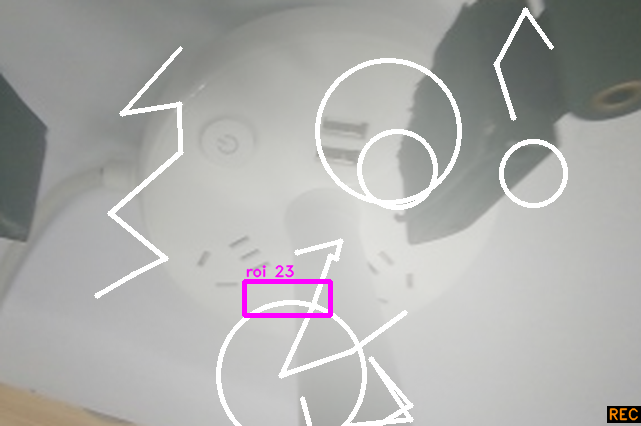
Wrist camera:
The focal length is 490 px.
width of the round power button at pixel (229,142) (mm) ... 15
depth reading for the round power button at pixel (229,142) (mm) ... 140
